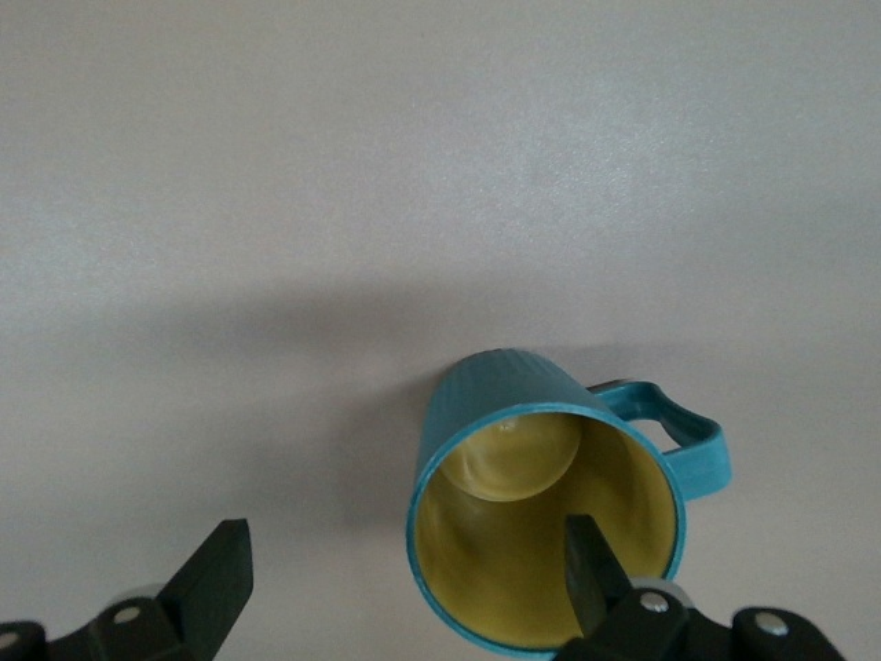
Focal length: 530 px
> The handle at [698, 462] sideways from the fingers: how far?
Right: 91 mm
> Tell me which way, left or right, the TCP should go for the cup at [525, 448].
Right
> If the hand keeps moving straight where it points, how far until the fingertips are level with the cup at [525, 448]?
81 mm
